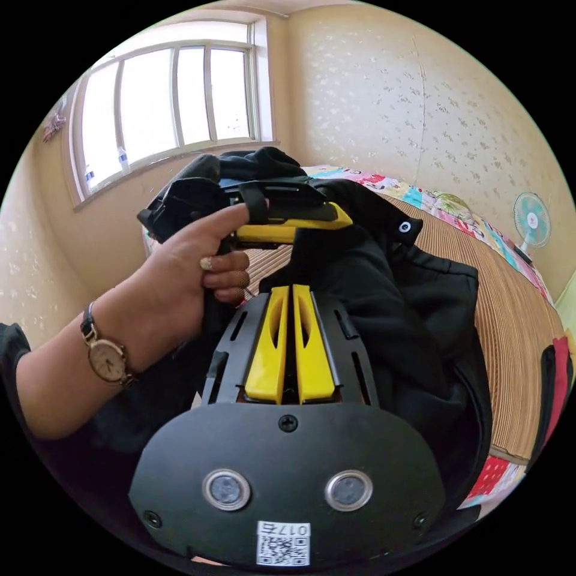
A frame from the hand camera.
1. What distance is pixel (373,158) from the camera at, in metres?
Approx. 1.045m
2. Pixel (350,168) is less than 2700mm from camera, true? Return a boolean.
True
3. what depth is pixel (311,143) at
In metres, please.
Approx. 1.296m
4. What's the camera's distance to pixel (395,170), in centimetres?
Approx. 98.5cm
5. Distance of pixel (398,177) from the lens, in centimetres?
Approx. 100.6cm
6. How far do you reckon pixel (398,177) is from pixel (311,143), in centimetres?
Approx. 93.1cm
